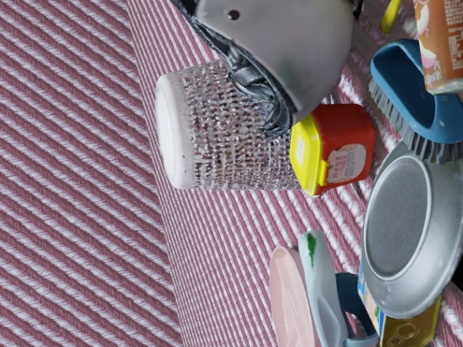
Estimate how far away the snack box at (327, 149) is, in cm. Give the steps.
Edges: (320, 104), (320, 194)
Real span ≈ 9.9 cm
Apparent span = 194 - 104 = 90 px
Focal length ≈ 860 px
Depth = focal length × real span / apparent span = 860 × 9.9 / 90 = 94.6 cm
